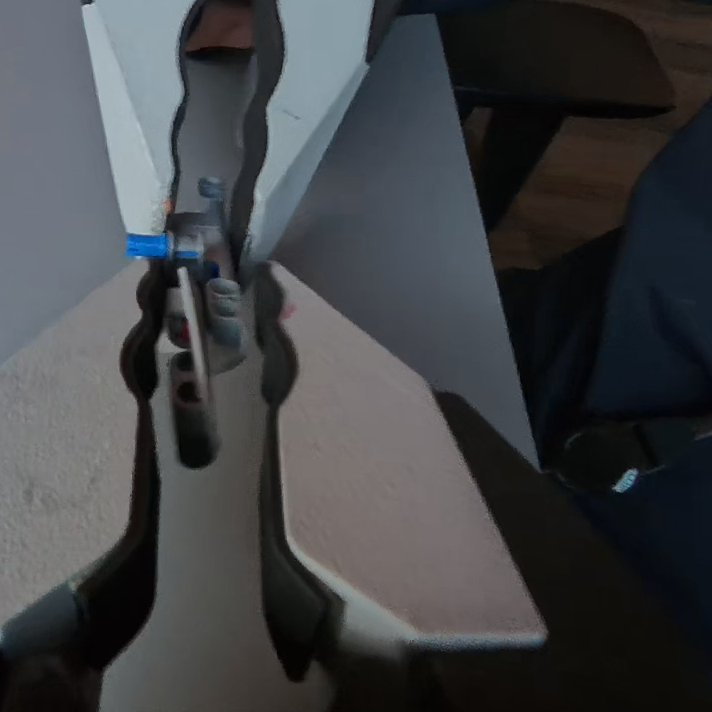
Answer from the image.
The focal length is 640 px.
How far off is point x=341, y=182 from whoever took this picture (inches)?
~9.4 in.
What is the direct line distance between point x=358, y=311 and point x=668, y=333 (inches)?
~5.5 in.
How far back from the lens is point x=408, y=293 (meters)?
~0.224 m.
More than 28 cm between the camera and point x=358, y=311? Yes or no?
No.
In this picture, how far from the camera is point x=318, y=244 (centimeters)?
~22.1 cm.
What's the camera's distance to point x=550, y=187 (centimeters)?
~149.7 cm.
